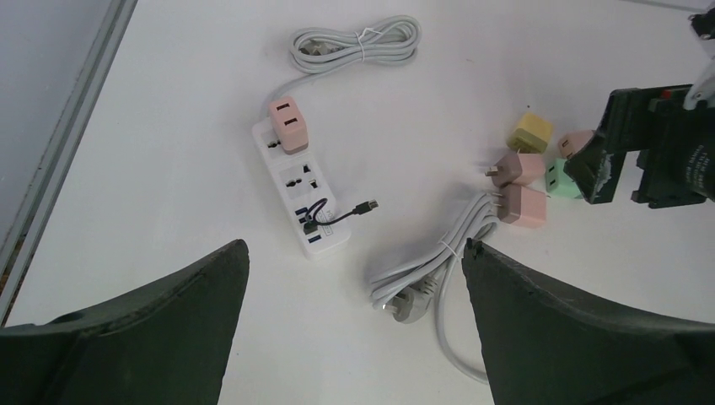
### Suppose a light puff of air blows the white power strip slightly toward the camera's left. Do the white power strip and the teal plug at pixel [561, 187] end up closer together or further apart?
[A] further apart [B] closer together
A

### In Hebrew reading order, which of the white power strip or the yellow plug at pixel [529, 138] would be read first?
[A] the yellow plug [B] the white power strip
A

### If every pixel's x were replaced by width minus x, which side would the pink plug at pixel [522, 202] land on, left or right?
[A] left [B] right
A

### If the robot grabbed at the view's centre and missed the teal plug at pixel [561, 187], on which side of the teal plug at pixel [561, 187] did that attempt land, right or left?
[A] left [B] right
A

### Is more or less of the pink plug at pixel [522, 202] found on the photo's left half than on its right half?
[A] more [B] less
B

